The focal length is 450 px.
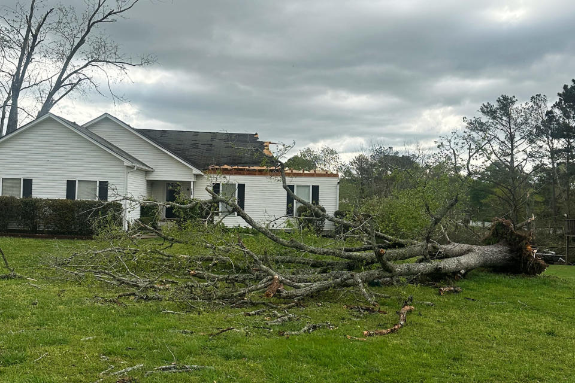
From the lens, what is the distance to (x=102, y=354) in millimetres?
3988

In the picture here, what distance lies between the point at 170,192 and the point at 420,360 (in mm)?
17639

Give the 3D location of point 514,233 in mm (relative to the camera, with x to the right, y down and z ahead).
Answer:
(4618, 846, 9125)

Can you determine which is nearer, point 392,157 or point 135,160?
point 135,160

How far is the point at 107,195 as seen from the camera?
651 inches

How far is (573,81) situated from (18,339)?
1117 inches

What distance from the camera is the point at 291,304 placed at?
5.99 meters

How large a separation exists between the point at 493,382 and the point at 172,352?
2.74 m

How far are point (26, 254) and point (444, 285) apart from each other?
30.6 ft

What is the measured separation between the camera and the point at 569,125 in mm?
24047

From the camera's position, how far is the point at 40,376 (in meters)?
3.43

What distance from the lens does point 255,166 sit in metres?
20.2

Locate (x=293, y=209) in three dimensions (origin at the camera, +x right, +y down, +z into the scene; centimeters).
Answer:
(25, 76, 1944)

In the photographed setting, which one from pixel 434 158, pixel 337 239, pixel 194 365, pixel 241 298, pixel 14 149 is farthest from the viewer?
pixel 434 158

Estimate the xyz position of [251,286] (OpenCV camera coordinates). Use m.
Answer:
(-0.48, 1.27, 5.98)

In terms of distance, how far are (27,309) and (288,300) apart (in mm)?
3306

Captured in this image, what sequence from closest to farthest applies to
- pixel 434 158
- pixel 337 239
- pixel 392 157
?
pixel 337 239
pixel 434 158
pixel 392 157

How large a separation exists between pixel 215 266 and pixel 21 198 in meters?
10.2

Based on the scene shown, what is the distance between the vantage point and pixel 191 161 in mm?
20000

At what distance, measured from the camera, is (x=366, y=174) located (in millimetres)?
31188

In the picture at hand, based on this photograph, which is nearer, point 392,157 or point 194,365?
point 194,365

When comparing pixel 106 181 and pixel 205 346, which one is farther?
pixel 106 181

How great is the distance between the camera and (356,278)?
6285mm
